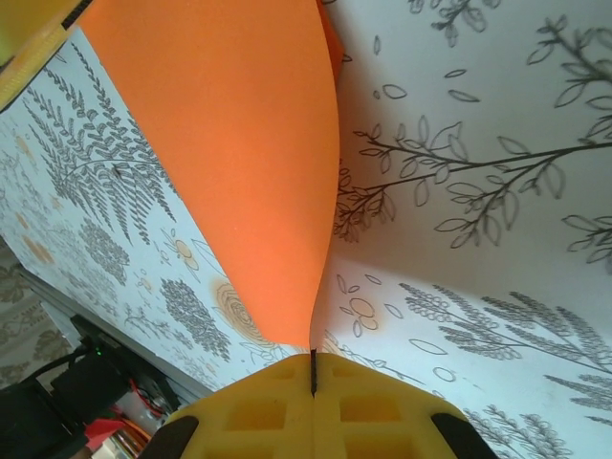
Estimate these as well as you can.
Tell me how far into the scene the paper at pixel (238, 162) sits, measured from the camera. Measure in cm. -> 10.8 cm.
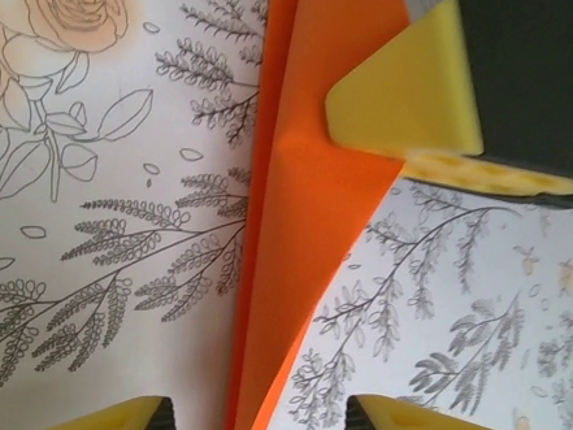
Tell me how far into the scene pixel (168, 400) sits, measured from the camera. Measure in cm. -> 8.7 cm.
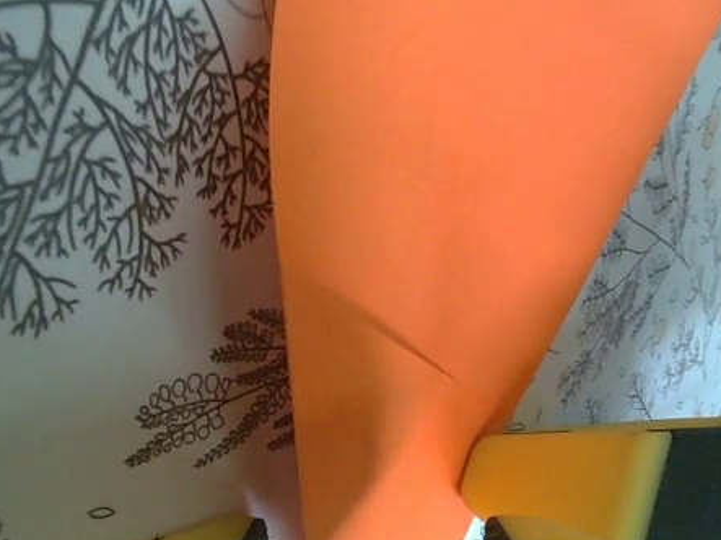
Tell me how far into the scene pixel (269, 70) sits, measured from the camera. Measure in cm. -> 8.1 cm.
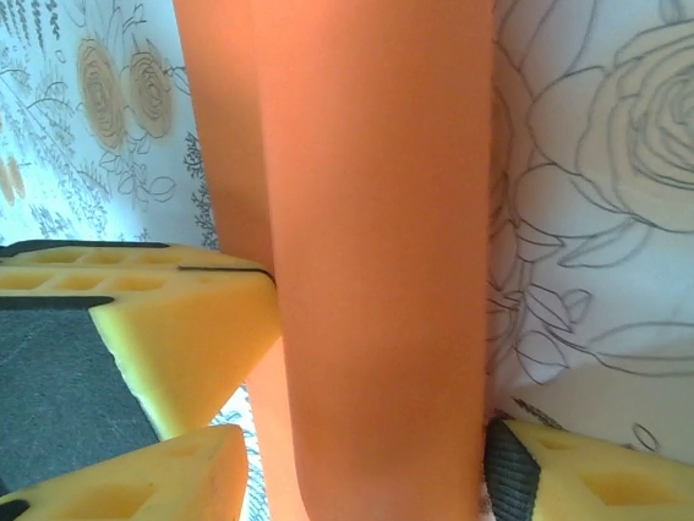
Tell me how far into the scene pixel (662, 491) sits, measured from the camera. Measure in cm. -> 6.3 cm.
